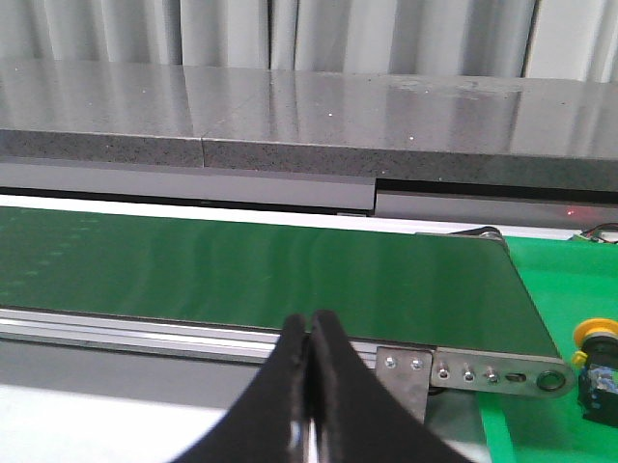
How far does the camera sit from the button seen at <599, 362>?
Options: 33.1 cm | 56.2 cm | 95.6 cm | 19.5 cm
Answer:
33.1 cm
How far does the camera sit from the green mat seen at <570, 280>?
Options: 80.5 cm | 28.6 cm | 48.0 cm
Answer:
48.0 cm
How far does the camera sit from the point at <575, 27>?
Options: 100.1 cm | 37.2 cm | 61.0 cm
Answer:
100.1 cm
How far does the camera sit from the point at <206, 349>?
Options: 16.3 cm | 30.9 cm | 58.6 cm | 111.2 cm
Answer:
30.9 cm
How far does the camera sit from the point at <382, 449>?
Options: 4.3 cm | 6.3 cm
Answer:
6.3 cm
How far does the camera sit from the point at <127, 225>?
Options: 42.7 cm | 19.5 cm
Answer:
42.7 cm
